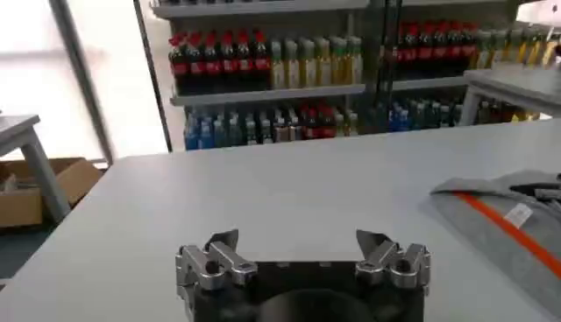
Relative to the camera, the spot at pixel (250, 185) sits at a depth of 0.47 m.
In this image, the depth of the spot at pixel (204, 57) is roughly 1.24 m.
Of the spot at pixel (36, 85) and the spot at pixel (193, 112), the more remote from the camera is the spot at pixel (36, 85).
